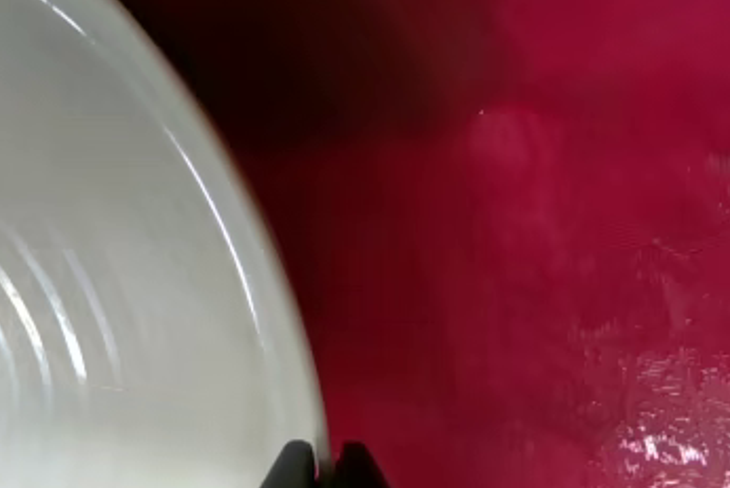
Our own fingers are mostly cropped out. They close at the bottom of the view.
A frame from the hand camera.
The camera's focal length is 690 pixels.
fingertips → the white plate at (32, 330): 0.058 meters
